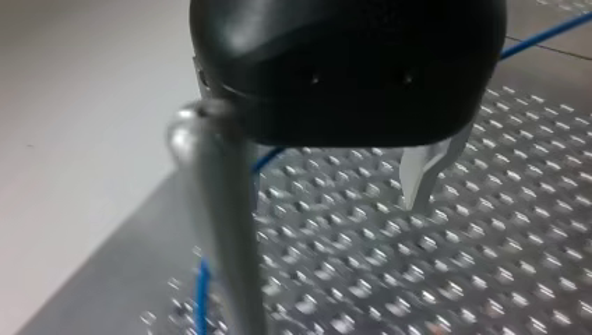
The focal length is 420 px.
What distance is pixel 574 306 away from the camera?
20.8cm

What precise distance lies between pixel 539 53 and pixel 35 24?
0.413 meters

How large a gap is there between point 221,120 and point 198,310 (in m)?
0.161

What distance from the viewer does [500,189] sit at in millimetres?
251

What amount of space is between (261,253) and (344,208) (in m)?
0.054

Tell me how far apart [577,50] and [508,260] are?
0.214 meters

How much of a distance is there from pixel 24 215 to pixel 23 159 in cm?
4.5

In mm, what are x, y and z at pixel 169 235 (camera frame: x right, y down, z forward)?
(-71, 30, 231)

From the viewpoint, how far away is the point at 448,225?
0.773 ft

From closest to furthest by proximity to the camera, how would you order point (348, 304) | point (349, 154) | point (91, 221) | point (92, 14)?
point (348, 304) < point (91, 221) < point (349, 154) < point (92, 14)

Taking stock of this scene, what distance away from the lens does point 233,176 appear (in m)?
0.067

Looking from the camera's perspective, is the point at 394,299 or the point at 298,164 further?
the point at 298,164

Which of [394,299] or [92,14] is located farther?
[92,14]

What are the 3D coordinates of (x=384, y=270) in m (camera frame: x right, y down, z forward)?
(0.043, 0.046, 0.219)

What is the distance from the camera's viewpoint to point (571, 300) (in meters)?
0.209

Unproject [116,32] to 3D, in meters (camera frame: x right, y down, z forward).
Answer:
(-0.151, -0.121, 0.350)

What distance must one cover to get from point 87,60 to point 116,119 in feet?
0.248

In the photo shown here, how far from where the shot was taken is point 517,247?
0.227 m

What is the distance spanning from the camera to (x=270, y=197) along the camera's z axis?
24.6 centimetres

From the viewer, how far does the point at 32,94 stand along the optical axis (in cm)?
30.2

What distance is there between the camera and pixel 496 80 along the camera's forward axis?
1.026 ft

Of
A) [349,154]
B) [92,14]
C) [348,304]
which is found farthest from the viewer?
[92,14]

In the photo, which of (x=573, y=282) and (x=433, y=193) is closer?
(x=573, y=282)
